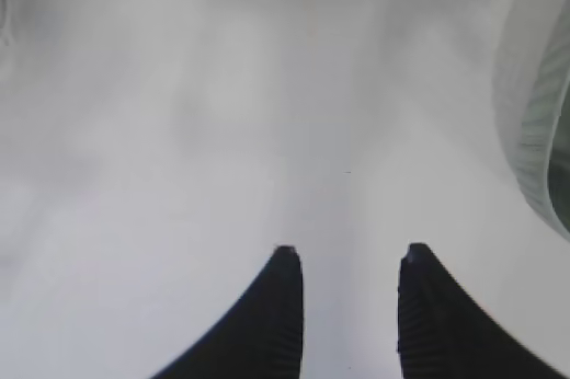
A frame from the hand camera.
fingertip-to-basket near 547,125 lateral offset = 0.086 metres to the right
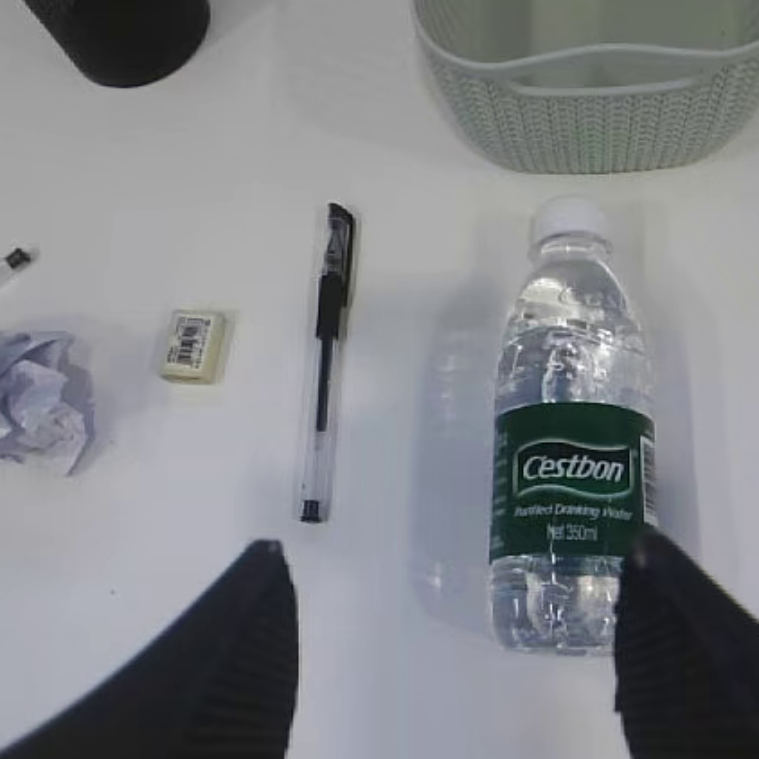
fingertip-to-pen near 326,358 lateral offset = 0.050 metres to the left
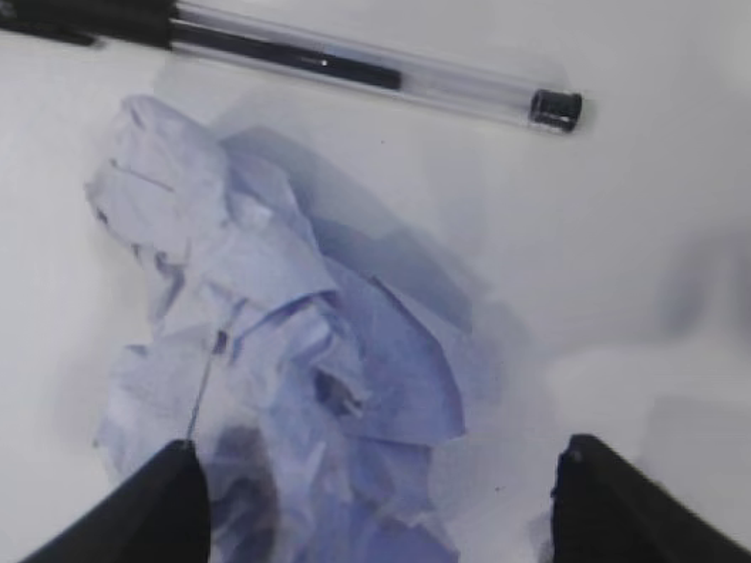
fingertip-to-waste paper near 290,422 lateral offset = 0.013 metres to the left
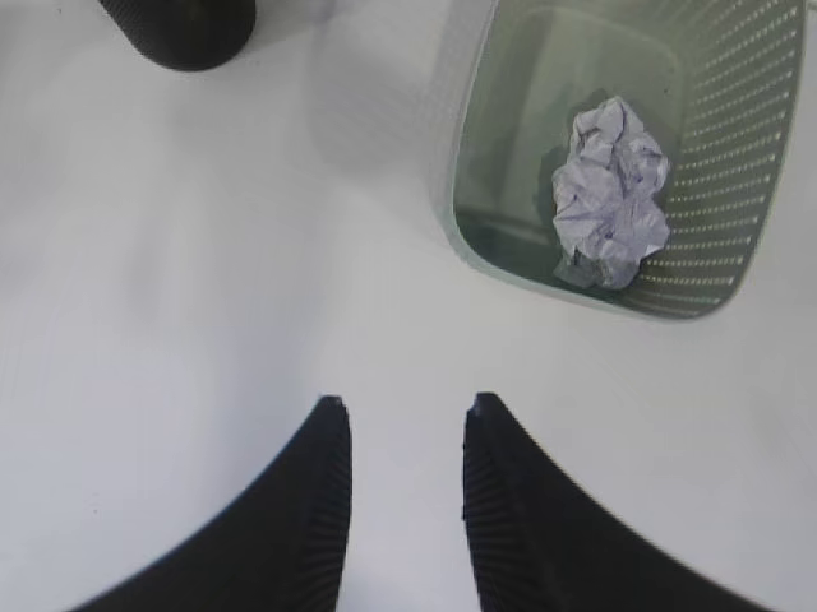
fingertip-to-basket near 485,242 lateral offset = 0.053 metres to the right
